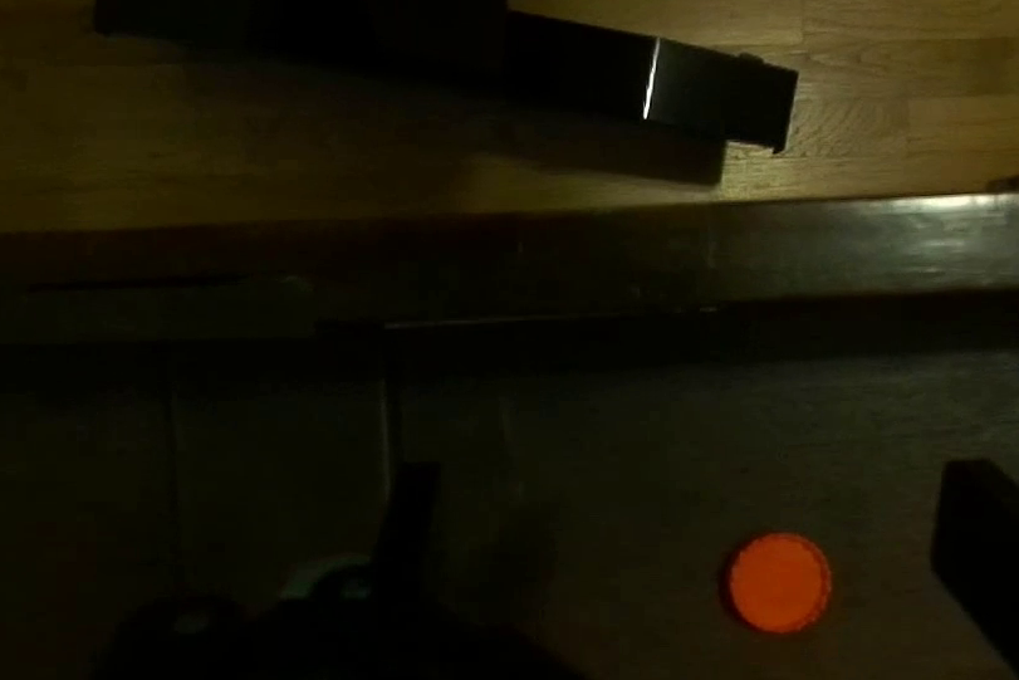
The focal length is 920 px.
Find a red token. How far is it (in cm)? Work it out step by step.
Location: (780, 581)
Endpoints: (720, 582), (832, 582)
Apparent span = 832 - 720 = 112 px
Actual span ≈ 3.6 cm
Distance = focal length × actual span / apparent span = 920 × 3.6 / 112 = 29.6 cm
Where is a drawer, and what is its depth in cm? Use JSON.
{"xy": [847, 248], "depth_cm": 19.9}
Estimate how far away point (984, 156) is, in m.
0.87
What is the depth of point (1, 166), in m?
0.93
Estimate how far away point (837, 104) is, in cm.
86.5
